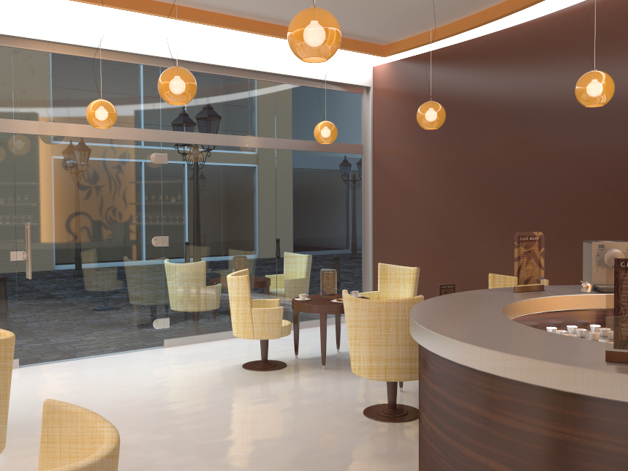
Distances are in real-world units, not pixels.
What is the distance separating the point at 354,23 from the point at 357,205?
273 cm

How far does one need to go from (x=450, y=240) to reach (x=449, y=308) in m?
4.83

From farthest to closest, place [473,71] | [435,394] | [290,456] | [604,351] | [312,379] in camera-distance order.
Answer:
[473,71] → [312,379] → [290,456] → [435,394] → [604,351]

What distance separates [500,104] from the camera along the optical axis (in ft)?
25.3

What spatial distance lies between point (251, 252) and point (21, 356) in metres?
3.01

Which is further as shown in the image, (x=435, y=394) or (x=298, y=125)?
(x=298, y=125)

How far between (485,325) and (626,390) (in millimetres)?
981

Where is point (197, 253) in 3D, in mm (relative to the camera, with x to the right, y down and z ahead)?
(-1459, 224, 8156)

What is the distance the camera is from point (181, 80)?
488 cm

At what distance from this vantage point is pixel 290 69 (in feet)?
28.8

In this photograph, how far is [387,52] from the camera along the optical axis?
9.15 m

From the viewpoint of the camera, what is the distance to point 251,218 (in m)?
8.60

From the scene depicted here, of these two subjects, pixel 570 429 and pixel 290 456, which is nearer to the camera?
pixel 570 429

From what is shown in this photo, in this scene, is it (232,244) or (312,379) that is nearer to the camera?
(312,379)

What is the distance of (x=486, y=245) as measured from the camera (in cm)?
797

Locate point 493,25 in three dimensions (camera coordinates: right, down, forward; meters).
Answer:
(2.15, -2.53, 7.75)

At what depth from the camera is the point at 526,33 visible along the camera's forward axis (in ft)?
24.1

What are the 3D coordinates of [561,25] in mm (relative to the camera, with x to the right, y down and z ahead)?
(2643, -2241, 6893)

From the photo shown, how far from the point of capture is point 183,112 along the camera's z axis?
7.99 m

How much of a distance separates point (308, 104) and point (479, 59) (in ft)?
7.97

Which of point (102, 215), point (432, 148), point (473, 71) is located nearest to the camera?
point (102, 215)

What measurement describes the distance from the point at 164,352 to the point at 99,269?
1.23 metres

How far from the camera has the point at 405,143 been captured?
9139 millimetres
